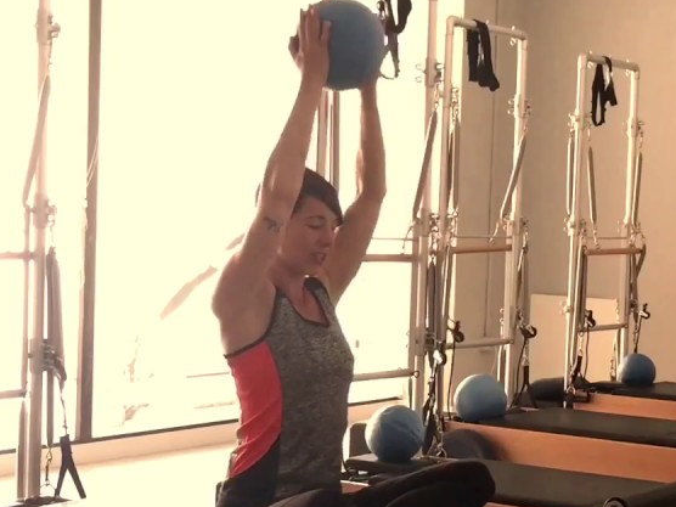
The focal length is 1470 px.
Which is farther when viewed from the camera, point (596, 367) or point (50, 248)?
point (596, 367)

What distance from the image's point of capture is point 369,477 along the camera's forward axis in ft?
14.0

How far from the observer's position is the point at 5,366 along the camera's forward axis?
241 inches

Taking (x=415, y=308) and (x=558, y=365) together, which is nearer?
(x=415, y=308)

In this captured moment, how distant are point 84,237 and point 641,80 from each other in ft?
12.9

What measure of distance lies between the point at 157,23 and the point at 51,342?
9.31 feet

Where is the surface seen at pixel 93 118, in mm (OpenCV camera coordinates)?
(-1008, -559, 6265)

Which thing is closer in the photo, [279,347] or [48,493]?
[279,347]

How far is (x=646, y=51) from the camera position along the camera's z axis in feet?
25.5

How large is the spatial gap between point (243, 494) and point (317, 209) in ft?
1.84

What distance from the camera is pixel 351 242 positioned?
3109 millimetres

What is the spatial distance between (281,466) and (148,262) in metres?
3.88

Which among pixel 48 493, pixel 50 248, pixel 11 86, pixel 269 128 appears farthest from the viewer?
pixel 269 128

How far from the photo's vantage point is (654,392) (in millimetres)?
5981

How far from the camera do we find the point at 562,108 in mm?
8053

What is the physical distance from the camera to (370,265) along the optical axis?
768 centimetres

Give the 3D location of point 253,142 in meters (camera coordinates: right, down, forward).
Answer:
(-0.40, -0.52, 7.08)

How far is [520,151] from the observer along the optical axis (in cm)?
539

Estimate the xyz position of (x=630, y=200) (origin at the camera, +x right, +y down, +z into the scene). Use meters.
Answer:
(1.23, -0.23, 6.12)

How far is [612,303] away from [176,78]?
270cm

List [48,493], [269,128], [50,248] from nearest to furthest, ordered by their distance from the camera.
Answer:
[50,248]
[48,493]
[269,128]

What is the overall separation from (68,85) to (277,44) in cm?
128

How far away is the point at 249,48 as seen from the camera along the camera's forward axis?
702cm
